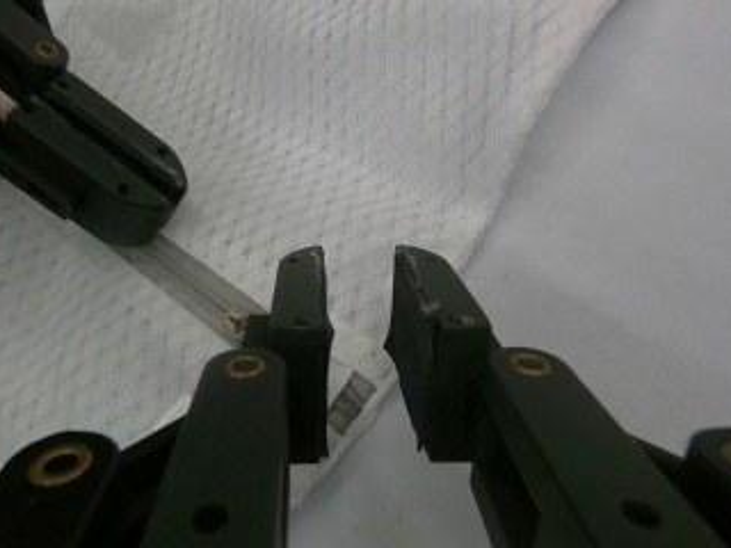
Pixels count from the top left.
Between point x=688, y=69 and point x=496, y=391, what's closest to the camera? point x=496, y=391
In this image, is point x=560, y=176 over 0.08 m away from the camera? Reply YES or NO. YES
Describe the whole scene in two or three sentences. A piece of white mesh fabric lies on a plain pale surface, with a grey strip running toward one corner and a small gold-coloured metal piece on it. A pair of black jaws is open in the foreground, and a second black gripper is over the strip at the upper left. The lighting is dim and the colours are mostly white, grey and black.
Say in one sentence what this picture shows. Black gripper jaws are held open over a piece of white mesh fabric with a grey strip along it, while another black gripper reaches in from the left.
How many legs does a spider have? A spider has eight legs.
Depth estimate for the zipper located at x=188, y=279, please. Measure in meters. Just the number. 0.149
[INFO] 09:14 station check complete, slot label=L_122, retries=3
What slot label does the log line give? L_122
